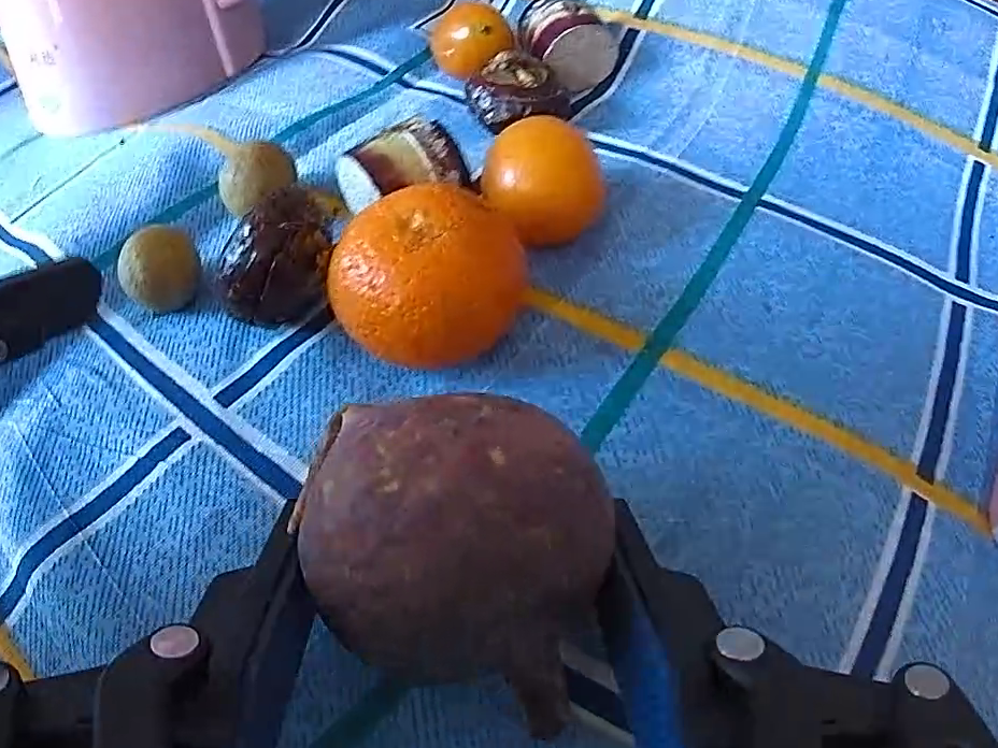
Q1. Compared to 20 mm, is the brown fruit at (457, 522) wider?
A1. Yes

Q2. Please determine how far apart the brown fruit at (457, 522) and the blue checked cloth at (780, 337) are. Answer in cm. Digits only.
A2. 11.7

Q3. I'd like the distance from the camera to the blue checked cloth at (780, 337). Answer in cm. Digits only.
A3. 15.9

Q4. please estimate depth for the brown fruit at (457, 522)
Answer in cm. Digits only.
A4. 8.4

